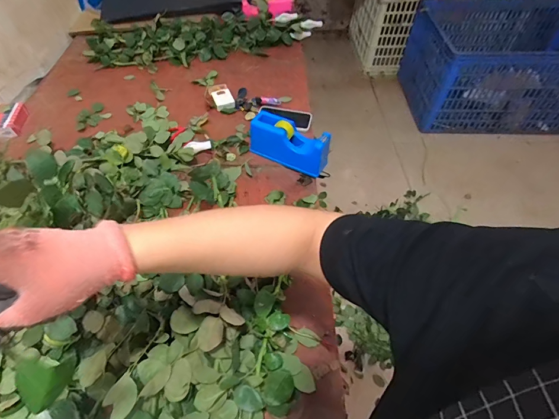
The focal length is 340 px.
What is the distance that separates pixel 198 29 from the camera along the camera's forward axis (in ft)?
4.263

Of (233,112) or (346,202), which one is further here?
(346,202)

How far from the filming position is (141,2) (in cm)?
172.6

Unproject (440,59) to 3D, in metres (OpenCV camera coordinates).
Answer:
(1.061, -1.006, 2.423)

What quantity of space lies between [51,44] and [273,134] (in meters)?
1.138

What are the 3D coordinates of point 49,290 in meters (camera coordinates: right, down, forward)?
(-0.166, 0.058, 0.230)

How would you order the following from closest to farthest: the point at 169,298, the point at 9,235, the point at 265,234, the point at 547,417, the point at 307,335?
the point at 547,417
the point at 9,235
the point at 265,234
the point at 169,298
the point at 307,335

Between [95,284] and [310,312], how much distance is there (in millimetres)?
460

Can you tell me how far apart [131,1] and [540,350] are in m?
2.151

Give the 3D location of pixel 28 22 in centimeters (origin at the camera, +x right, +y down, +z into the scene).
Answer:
(-94.3, -70.4, 118.3)

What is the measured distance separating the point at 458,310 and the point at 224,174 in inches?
26.29

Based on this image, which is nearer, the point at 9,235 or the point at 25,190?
the point at 9,235

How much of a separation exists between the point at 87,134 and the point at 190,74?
0.436 m

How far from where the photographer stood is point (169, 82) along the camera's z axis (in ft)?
3.847

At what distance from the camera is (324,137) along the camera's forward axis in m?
0.838

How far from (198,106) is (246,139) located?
241 mm

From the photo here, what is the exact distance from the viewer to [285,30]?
4.494 feet

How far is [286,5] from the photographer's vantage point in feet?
4.791

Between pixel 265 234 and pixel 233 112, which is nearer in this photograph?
pixel 265 234

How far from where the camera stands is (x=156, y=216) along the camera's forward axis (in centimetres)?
74.0

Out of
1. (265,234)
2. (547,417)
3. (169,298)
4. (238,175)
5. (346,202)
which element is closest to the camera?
(547,417)

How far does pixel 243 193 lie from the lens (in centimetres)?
84.9

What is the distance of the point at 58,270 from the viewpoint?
234 mm
